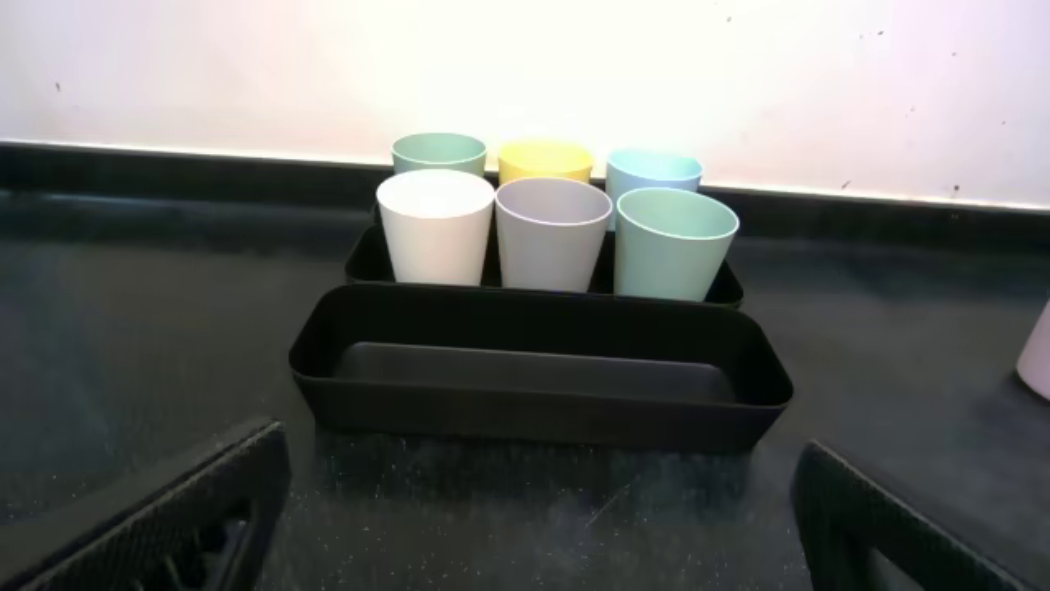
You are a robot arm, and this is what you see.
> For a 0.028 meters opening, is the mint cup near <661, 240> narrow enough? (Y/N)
N
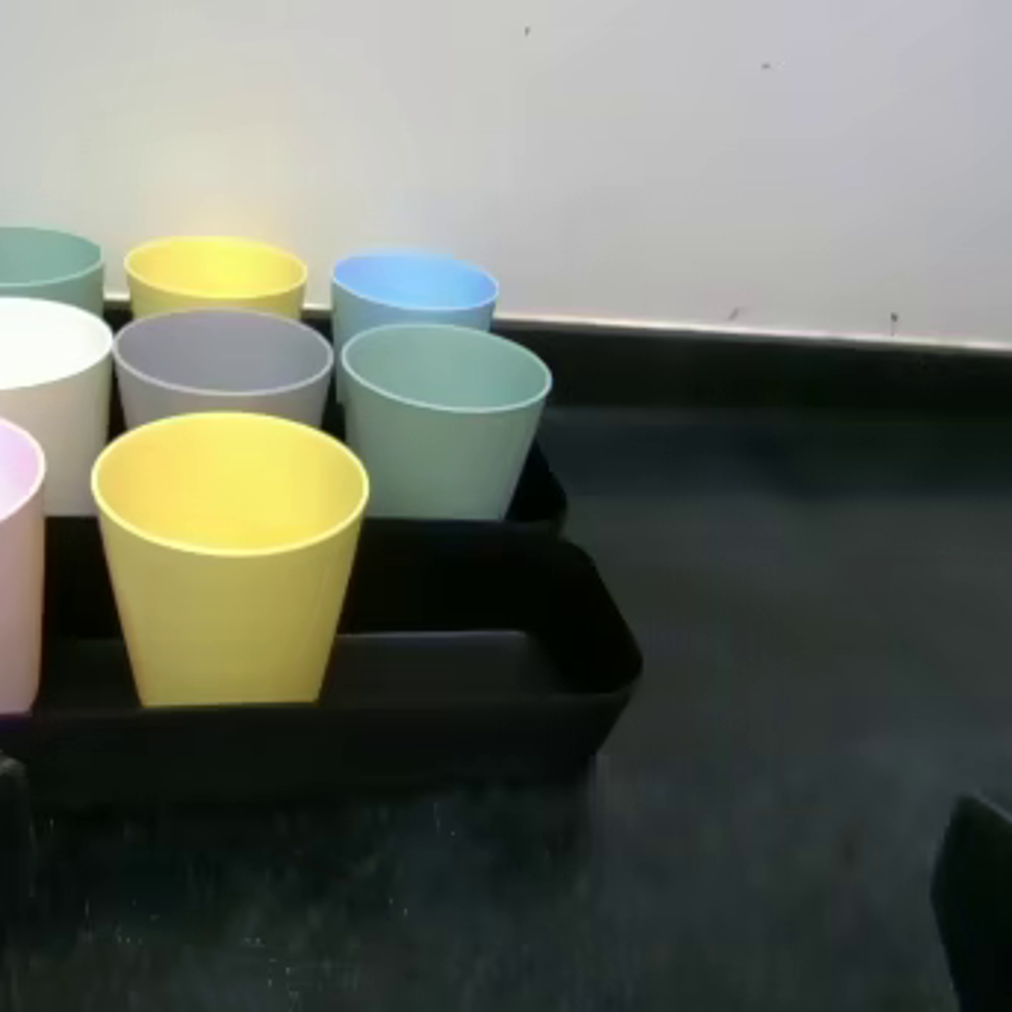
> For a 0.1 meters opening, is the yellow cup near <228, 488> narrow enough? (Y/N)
Y
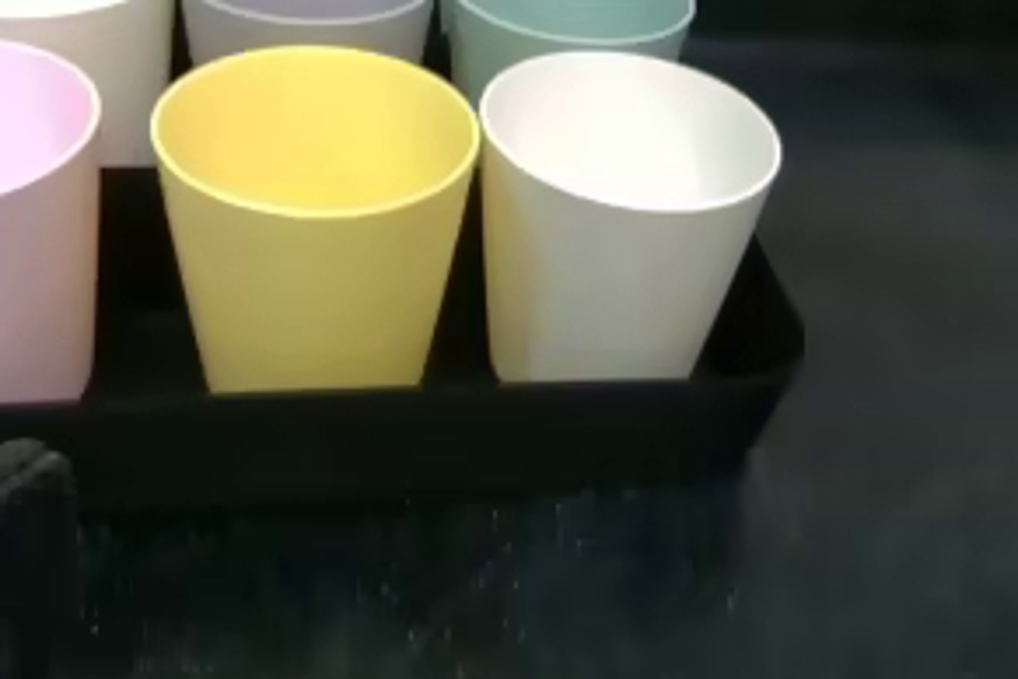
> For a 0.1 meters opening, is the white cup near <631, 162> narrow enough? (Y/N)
Y
